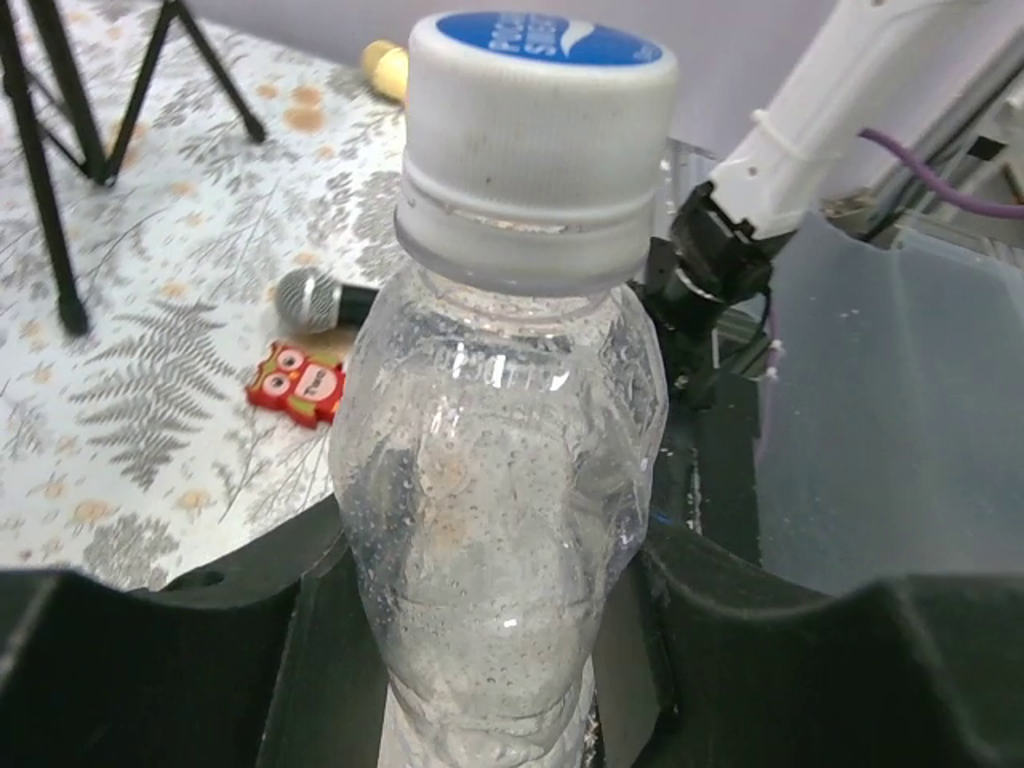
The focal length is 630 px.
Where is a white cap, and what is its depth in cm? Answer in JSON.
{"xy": [538, 112], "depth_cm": 5.8}
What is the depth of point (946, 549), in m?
0.539
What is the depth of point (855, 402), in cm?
61.2
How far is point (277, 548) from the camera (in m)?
0.087
